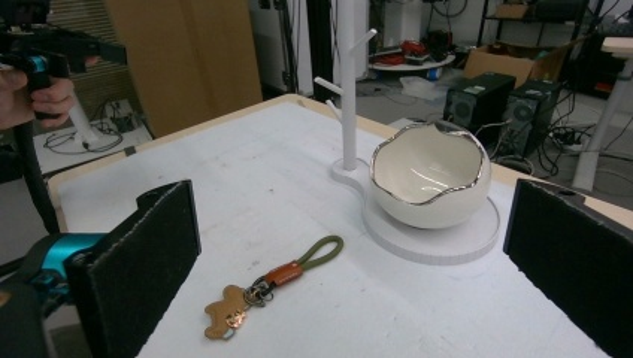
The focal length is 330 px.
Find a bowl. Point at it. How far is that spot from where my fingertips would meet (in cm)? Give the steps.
Where the fingertips would meet: pixel (341, 197), depth: about 11.2 cm
Bowl: pixel (429, 167), depth: about 42.0 cm
Ahead = object depth - fingertip depth = 42.0 - 11.2 = 30.8 cm
Right of the fingertips: about 13.8 cm
Down from the fingertips: about -2.0 cm
Distance = sqrt(ahead^2 + right^2 + down^2) = sqrt(30.8^2 + 13.8^2 + (-2.0)^2) = 33.8 cm
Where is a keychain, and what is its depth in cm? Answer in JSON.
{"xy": [227, 309], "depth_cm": 32.0}
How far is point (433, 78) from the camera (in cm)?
279.0
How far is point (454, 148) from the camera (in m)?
0.38
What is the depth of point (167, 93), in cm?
193.4
